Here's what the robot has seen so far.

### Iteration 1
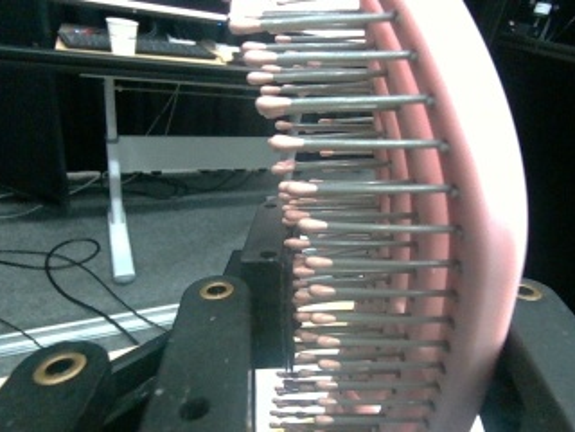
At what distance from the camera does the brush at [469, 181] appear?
approximately 0.056 meters

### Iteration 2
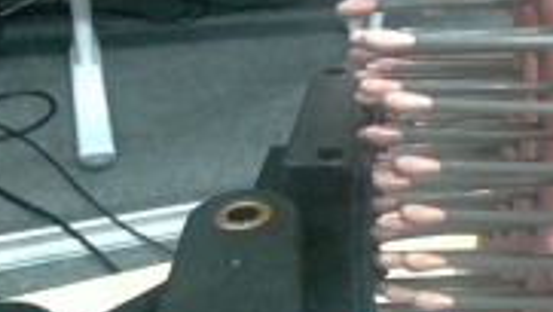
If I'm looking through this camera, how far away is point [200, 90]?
approximately 1.652 meters
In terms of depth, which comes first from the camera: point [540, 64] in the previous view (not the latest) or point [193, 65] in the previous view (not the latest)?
point [193, 65] in the previous view (not the latest)
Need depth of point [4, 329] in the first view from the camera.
approximately 1.160 meters
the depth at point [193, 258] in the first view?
approximately 1.561 meters
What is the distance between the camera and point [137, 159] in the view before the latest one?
approximately 1.566 meters
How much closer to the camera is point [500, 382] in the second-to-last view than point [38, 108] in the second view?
1.496 meters
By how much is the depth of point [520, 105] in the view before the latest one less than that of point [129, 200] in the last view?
0.219 meters
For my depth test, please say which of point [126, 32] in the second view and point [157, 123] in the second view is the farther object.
point [126, 32] in the second view
